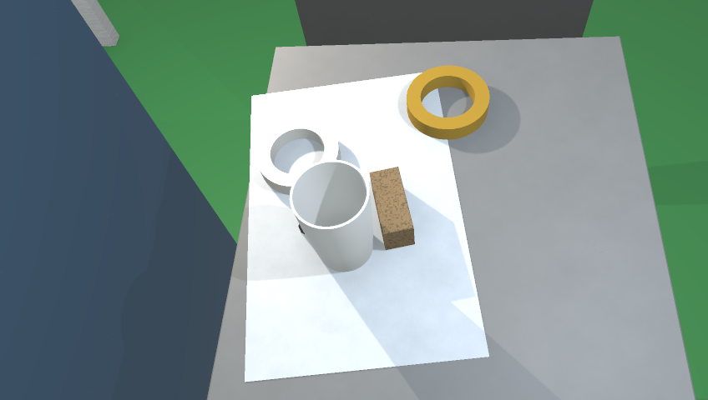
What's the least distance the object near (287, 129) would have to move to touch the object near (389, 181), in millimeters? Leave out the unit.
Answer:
59
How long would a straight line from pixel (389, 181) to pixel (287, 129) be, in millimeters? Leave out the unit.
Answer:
182
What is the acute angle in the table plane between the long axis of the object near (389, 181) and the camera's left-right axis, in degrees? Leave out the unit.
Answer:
80
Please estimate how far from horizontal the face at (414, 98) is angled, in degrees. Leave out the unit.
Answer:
0
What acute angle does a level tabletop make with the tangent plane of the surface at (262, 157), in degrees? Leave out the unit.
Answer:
0
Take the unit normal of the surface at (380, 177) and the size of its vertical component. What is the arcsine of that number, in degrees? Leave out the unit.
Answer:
90
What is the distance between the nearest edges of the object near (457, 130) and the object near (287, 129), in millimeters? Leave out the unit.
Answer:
109
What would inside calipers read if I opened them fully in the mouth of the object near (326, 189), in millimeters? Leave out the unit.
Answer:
82
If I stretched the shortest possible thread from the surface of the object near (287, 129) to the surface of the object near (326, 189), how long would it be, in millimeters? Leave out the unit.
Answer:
57
